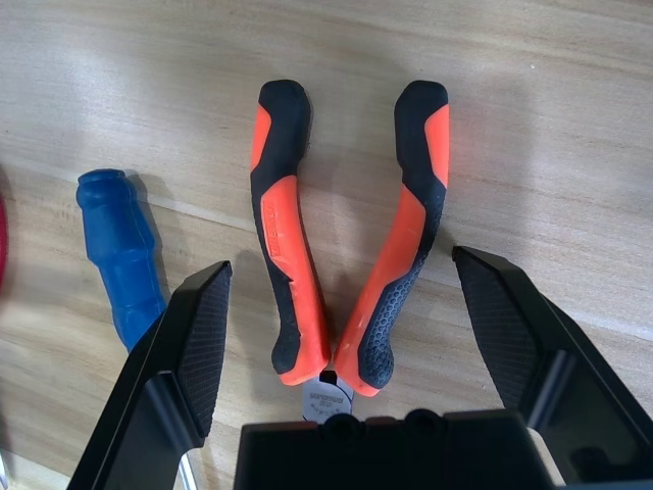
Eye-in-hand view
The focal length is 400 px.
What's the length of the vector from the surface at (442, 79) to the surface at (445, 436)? Around 9.8 centimeters
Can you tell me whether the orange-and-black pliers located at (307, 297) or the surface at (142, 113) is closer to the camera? The orange-and-black pliers located at (307, 297)
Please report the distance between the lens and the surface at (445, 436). Around 6.2 centimeters
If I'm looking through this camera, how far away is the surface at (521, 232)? Around 11.9 centimeters
